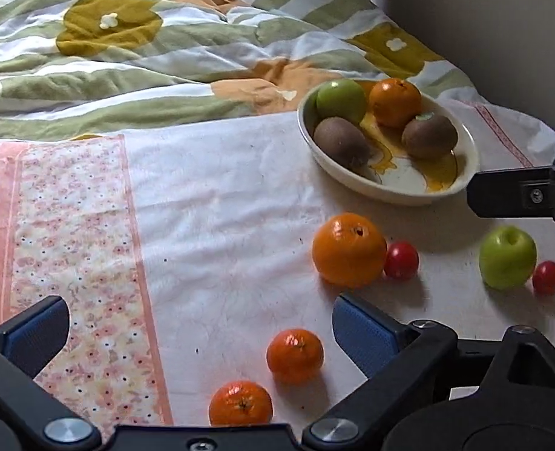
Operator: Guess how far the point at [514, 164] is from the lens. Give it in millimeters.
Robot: 492 millimeters.
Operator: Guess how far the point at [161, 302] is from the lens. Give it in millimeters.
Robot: 320 millimeters.
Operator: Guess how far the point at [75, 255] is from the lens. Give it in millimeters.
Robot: 337 millimeters.
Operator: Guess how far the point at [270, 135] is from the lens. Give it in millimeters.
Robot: 471 millimeters.
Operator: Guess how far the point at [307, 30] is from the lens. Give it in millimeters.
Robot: 967 millimeters.
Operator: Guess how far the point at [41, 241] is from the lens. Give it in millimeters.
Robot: 340 millimeters.
